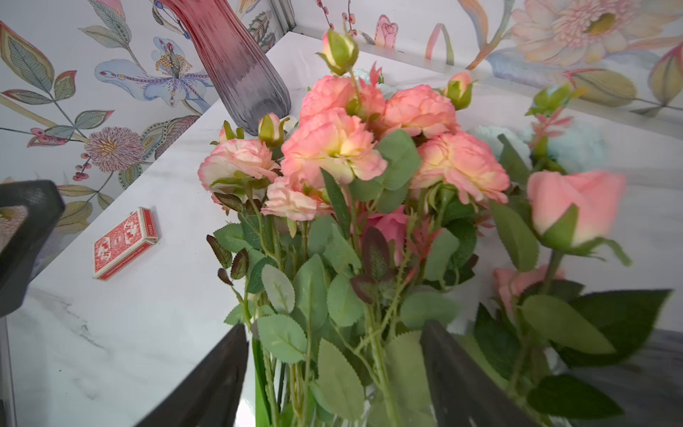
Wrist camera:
1. In the approach direction, what's the distance between the fingertips and the red card box at column 123, row 242 (cm)? A rough figure will do.
Roughly 23 cm
2. Is the red card box at column 123, row 242 found on the right side of the jaws from the camera's view? Return a boolean.
False
